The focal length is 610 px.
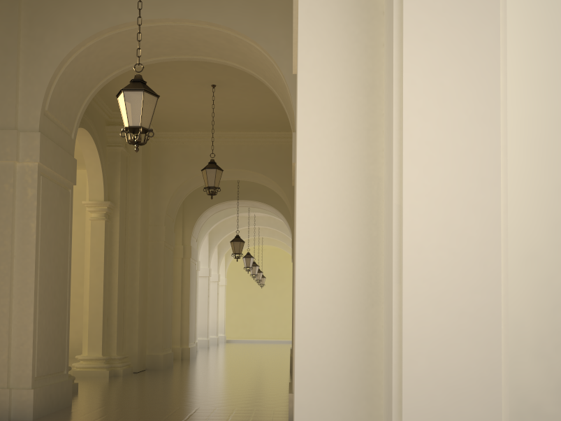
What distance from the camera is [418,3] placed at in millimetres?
3726

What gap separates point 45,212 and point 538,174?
21.7ft

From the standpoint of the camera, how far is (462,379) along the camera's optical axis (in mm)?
3339

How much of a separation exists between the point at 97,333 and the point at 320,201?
39.3 ft

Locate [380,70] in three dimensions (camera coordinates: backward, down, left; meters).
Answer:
(-4.08, -0.88, -0.64)

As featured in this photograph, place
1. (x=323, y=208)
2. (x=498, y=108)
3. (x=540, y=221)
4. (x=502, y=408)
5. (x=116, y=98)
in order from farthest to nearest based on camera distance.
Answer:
(x=116, y=98) → (x=540, y=221) → (x=323, y=208) → (x=498, y=108) → (x=502, y=408)

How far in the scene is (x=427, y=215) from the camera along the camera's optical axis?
138 inches

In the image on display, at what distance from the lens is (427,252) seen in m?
3.47

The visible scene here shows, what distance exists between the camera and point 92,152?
14.7m

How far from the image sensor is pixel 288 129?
672 inches

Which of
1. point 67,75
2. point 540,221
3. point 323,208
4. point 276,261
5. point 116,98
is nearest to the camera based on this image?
point 323,208

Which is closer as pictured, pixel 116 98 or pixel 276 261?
pixel 116 98

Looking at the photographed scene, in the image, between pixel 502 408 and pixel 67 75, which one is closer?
pixel 502 408

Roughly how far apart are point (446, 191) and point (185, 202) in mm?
18804

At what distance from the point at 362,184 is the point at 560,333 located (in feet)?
8.18

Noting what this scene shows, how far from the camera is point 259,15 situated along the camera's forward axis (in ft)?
29.5

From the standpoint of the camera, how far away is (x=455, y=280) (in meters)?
3.44

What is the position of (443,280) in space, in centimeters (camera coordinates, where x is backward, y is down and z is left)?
(-344, 39, -92)

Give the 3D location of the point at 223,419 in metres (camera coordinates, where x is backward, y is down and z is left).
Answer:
(-8.26, 2.92, 0.79)

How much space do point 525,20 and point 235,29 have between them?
444 cm

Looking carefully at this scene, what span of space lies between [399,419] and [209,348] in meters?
26.7

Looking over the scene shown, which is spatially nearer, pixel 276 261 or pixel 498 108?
pixel 498 108

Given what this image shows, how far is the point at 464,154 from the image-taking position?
3.57 meters
